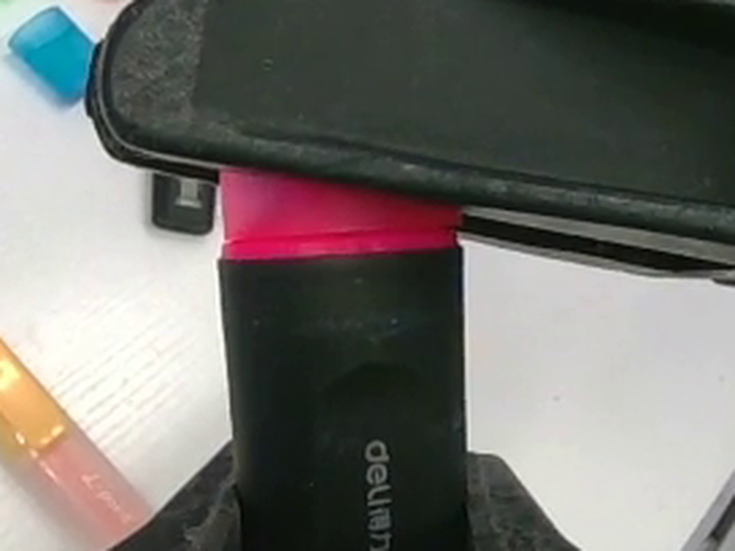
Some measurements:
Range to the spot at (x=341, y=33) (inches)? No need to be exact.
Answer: 4 in.
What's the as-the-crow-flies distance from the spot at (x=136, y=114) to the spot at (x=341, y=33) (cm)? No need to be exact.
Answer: 2 cm.
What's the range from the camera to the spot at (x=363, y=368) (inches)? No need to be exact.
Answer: 4 in.
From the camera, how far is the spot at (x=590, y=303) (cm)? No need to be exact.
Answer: 50 cm.
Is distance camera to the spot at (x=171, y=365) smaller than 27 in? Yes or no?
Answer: Yes.
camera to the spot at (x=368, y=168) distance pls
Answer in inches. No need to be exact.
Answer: 4 in.
